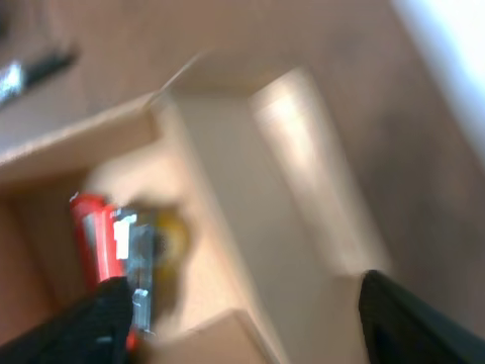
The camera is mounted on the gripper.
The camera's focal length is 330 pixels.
(1) Are my finger tips less than 70 millimetres off from the box at (219, 146)? True or false?
Solution: false
